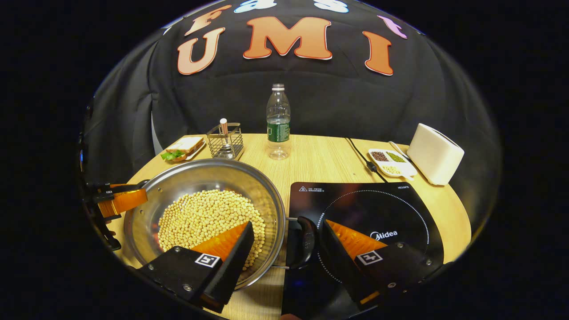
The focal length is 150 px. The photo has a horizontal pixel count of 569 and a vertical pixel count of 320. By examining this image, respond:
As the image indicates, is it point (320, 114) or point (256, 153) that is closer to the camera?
point (256, 153)

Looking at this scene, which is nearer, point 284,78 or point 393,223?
point 393,223

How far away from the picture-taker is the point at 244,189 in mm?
235

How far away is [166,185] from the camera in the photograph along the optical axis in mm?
201

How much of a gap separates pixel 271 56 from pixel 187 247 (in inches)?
26.02

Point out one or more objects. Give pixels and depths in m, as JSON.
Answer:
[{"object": "induction cooktop", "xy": [369, 209], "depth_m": 0.187}]

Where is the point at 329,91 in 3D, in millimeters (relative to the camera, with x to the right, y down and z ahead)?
(171, -317, 469)

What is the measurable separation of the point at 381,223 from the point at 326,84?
0.534 m

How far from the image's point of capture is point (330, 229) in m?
0.121

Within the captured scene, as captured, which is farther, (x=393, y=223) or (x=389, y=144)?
(x=389, y=144)

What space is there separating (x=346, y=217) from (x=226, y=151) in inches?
12.83

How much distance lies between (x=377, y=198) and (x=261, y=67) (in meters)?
0.591

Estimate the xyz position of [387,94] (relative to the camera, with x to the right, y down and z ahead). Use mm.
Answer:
(453, -344, 431)

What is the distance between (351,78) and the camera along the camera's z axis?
419 millimetres

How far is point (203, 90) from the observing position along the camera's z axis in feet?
1.555

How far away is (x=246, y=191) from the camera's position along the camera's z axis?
23.4cm

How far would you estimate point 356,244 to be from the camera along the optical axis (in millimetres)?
87

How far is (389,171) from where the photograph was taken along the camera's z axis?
31.6 cm
